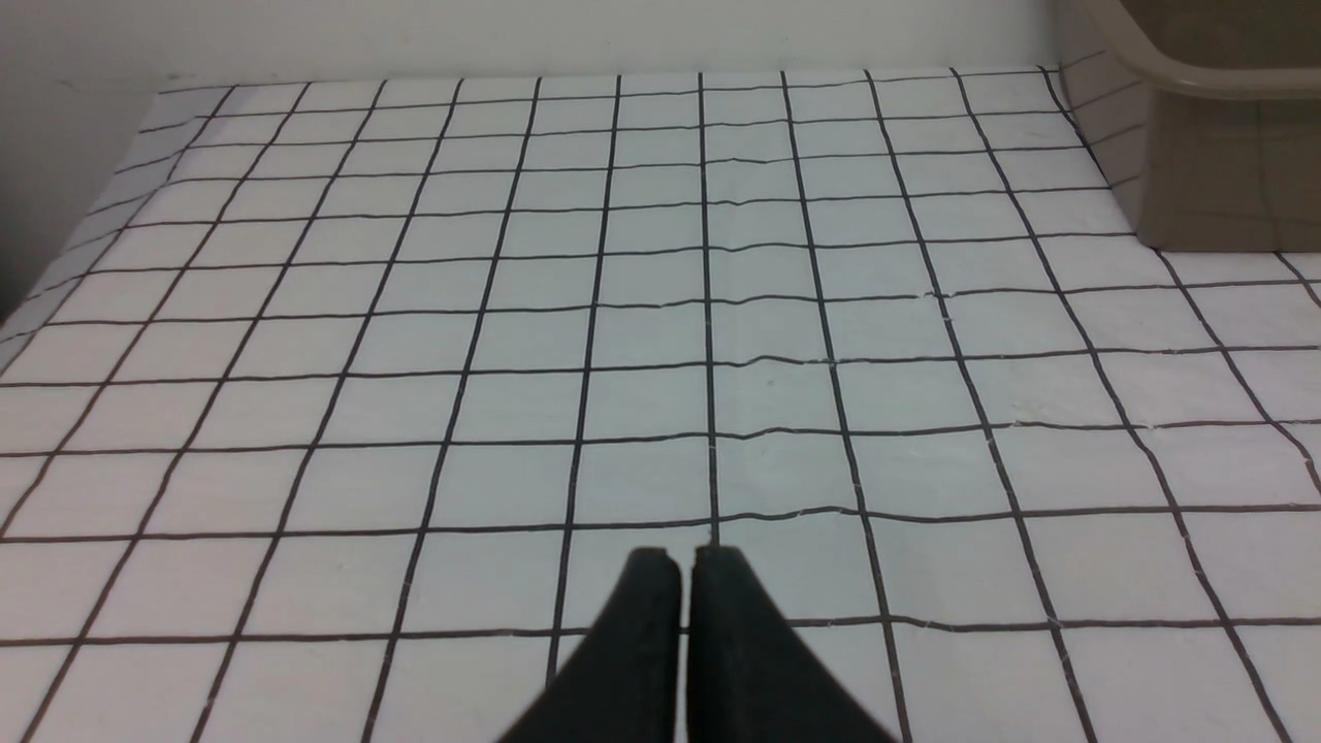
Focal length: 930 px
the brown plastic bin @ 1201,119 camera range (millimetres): 350
